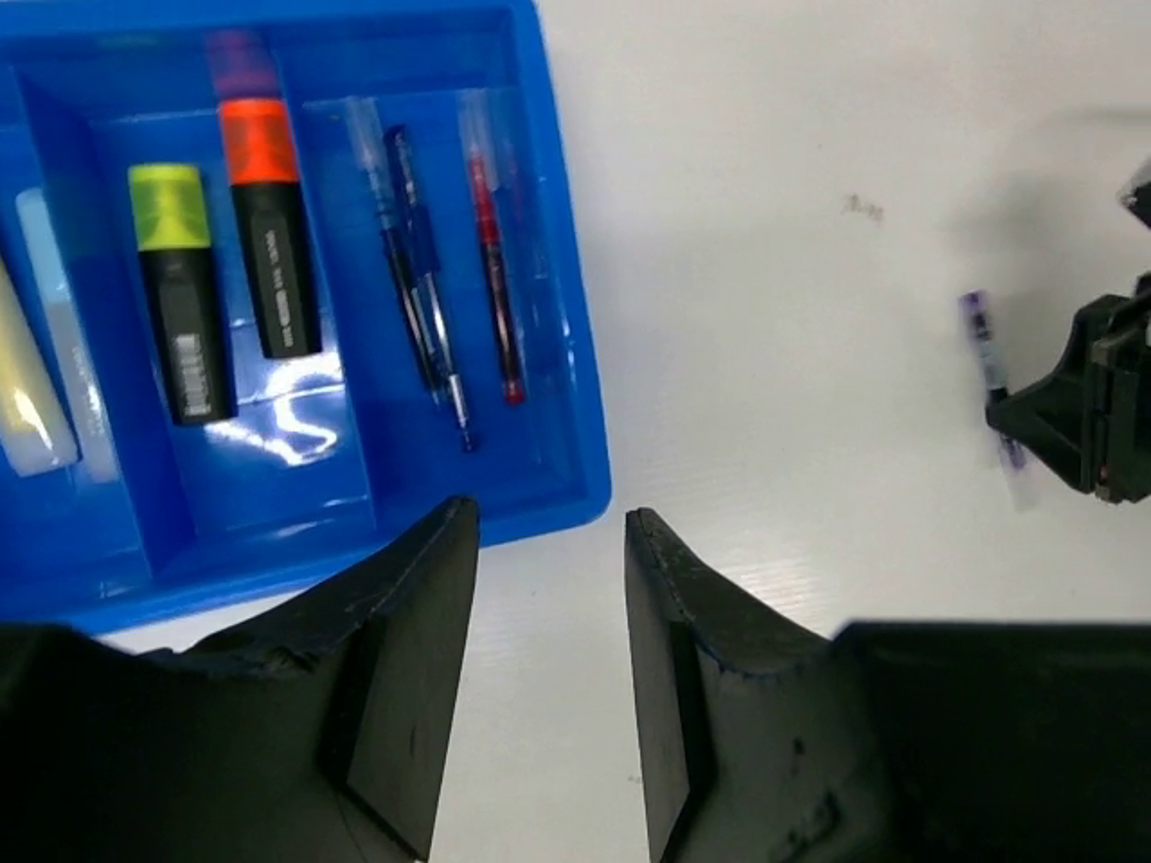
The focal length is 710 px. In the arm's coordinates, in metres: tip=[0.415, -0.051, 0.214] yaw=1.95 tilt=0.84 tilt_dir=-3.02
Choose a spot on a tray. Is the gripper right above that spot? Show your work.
Tray: pixel (562, 360)
Where the gripper would land: (455, 440)
Offset right in the picture: about 0.032 m
Offset up in the picture: about 0.036 m
Picture right, in the arm's axes = (cos(yaw), sin(yaw)) = (cos(1.95), sin(1.95)) = (-0.370, 0.929)
Picture up, in the arm's axes = (-sin(yaw), cos(yaw)) = (-0.929, -0.370)
Move = offset right * picture right + offset up * picture up = 0.032 * (-0.370, 0.929) + 0.036 * (-0.929, -0.370) = (-0.045, 0.016) m
New position = tip + move = (0.415, -0.051) + (-0.045, 0.016) = (0.370, -0.035) m
Distance to move = sqrt((-0.045)^2 + 0.016^2) = 0.048 m
Lined up (within 0.02 m)? 0.048 >= 0.02, so no
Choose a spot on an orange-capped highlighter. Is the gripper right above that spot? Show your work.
Orange-capped highlighter: pixel (265, 225)
Where the gripper would land: (455, 440)
Offset right in the picture: about -0.080 m
Offset up in the picture: about 0.092 m
Picture right, in the arm's axes = (cos(yaw), sin(yaw)) = (cos(1.95), sin(1.95)) = (-0.370, 0.929)
Picture up, in the arm's axes = (-sin(yaw), cos(yaw)) = (-0.929, -0.370)
Move = offset right * picture right + offset up * picture up = -0.080 * (-0.370, 0.929) + 0.092 * (-0.929, -0.370) = (-0.056, -0.108) m
New position = tip + move = (0.415, -0.051) + (-0.056, -0.108) = (0.359, -0.159) m
Distance to move = sqrt((-0.056)^2 + (-0.108)^2) = 0.122 m
Lined up (within 0.02 m)? 0.122 >= 0.02, so no
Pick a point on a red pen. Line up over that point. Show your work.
Red pen: pixel (491, 254)
Where the gripper would land: (455, 440)
Offset right in the picture: about 0.016 m
Offset up in the picture: about 0.086 m
Picture right, in the arm's axes = (cos(yaw), sin(yaw)) = (cos(1.95), sin(1.95)) = (-0.370, 0.929)
Picture up, in the arm's axes = (-sin(yaw), cos(yaw)) = (-0.929, -0.370)
Move = offset right * picture right + offset up * picture up = 0.016 * (-0.370, 0.929) + 0.086 * (-0.929, -0.370) = (-0.086, -0.017) m
New position = tip + move = (0.415, -0.051) + (-0.086, -0.017) = (0.329, -0.068) m
Distance to move = sqrt((-0.086)^2 + (-0.017)^2) = 0.088 m
Lined up before moving (within 0.02 m)? 0.088 >= 0.02, so no
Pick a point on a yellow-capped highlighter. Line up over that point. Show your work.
Yellow-capped highlighter: pixel (180, 297)
Where the gripper would land: (455, 440)
Offset right in the picture: about -0.112 m
Offset up in the picture: about 0.061 m
Picture right, in the arm's axes = (cos(yaw), sin(yaw)) = (cos(1.95), sin(1.95)) = (-0.370, 0.929)
Picture up, in the arm's axes = (-sin(yaw), cos(yaw)) = (-0.929, -0.370)
Move = offset right * picture right + offset up * picture up = -0.112 * (-0.370, 0.929) + 0.061 * (-0.929, -0.370) = (-0.015, -0.127) m
New position = tip + move = (0.415, -0.051) + (-0.015, -0.127) = (0.400, -0.178) m
Distance to move = sqrt((-0.015)^2 + (-0.127)^2) = 0.128 m
Lined up before moving (within 0.02 m)? 0.128 >= 0.02, so no
